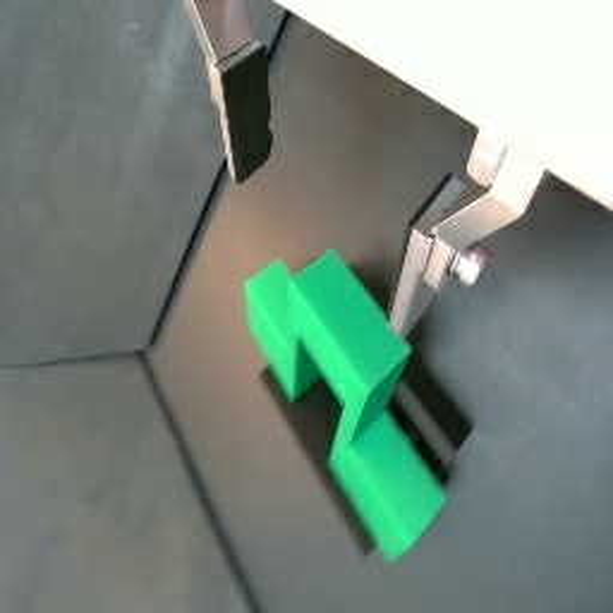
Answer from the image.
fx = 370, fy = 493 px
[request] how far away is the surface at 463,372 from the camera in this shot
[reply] 9.2 in.
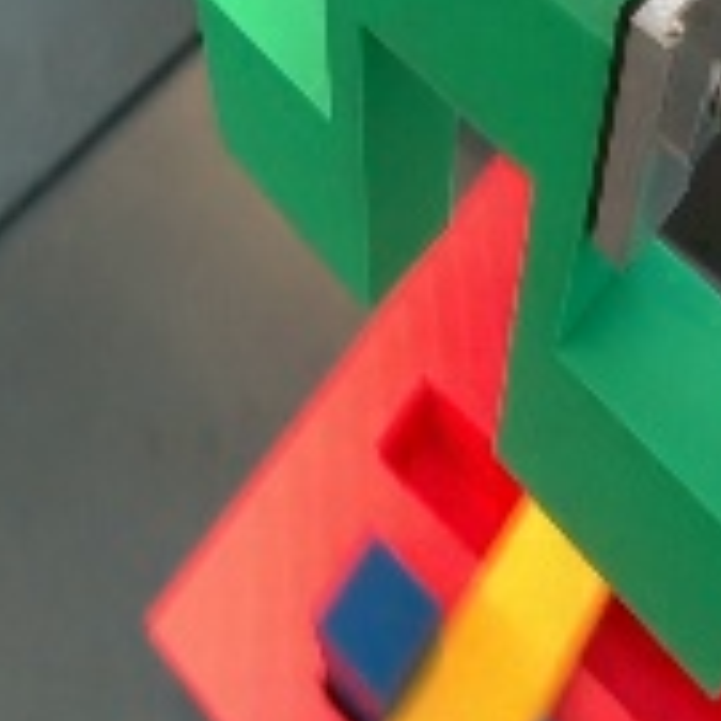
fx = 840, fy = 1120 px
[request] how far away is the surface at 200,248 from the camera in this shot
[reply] 18.4 in.
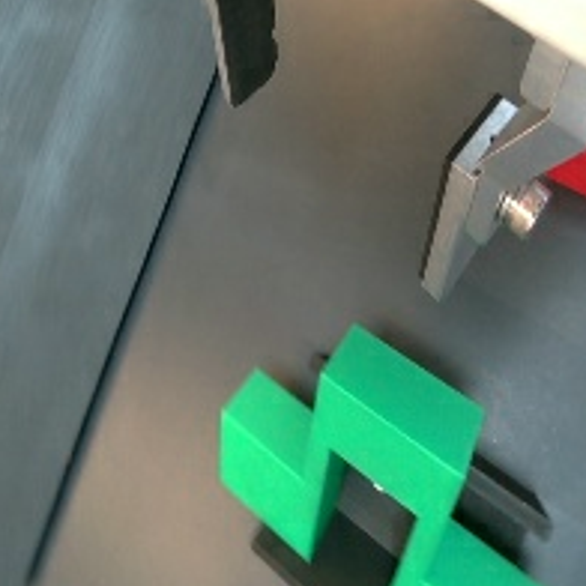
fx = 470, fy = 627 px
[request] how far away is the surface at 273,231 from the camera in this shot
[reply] 12.0 in.
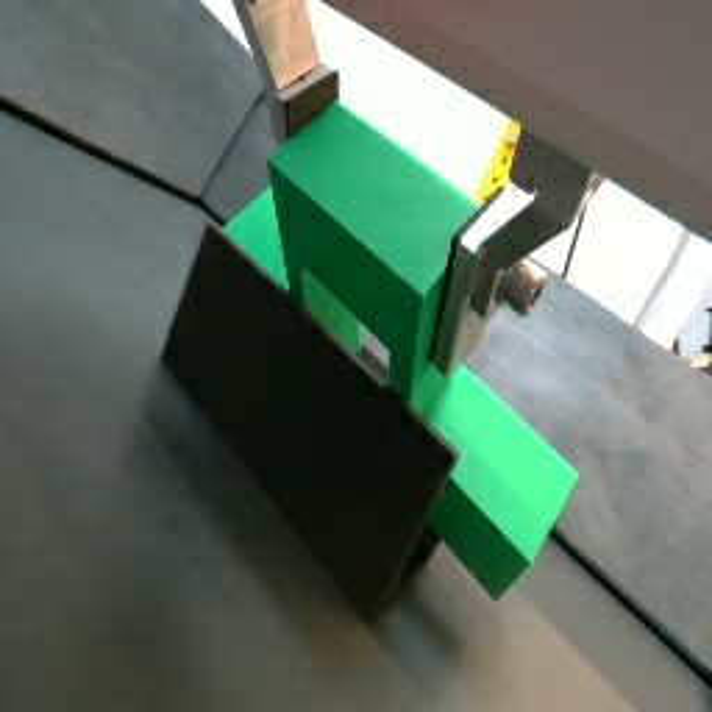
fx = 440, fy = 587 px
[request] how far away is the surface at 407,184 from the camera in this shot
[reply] 6.7 in.
